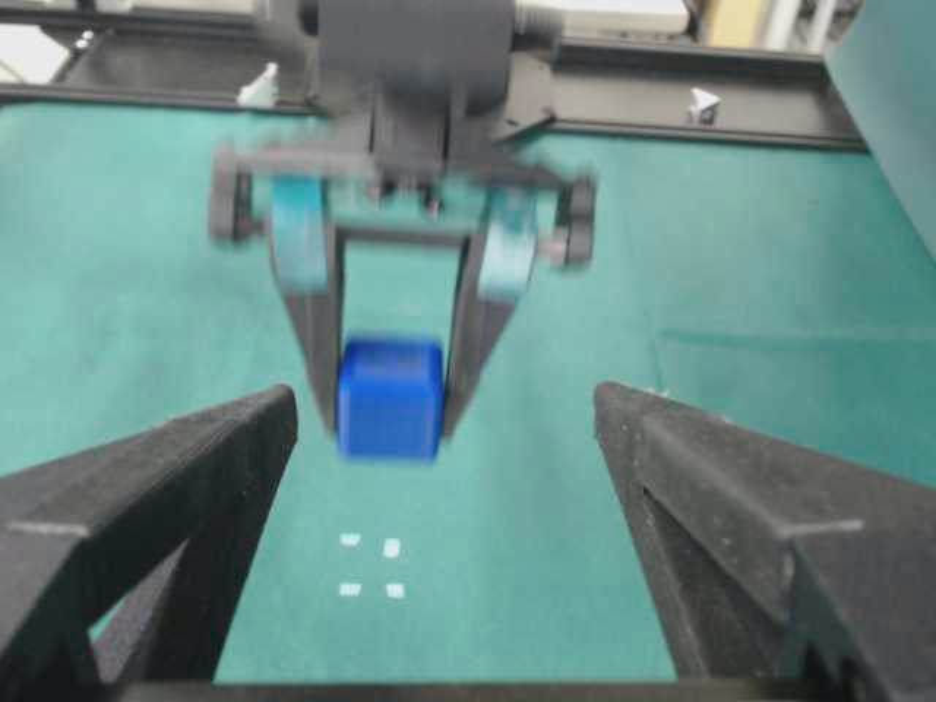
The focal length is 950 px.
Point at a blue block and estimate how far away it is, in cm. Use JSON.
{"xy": [391, 383], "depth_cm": 27.9}
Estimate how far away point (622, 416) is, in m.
0.14
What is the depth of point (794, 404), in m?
0.55
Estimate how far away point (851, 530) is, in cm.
9.1
